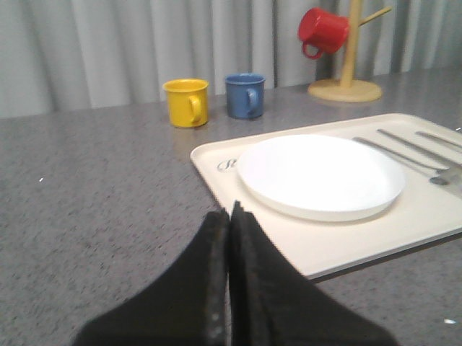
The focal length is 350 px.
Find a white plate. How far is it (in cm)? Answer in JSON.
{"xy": [315, 176], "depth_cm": 43.2}
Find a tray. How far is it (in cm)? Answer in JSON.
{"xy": [426, 214], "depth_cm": 36.1}
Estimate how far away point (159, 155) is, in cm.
50.8
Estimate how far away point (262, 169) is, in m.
0.455
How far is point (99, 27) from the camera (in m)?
0.662
